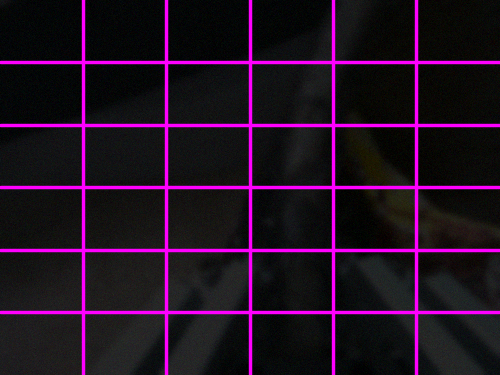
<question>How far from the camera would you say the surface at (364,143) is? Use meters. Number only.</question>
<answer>0.201</answer>
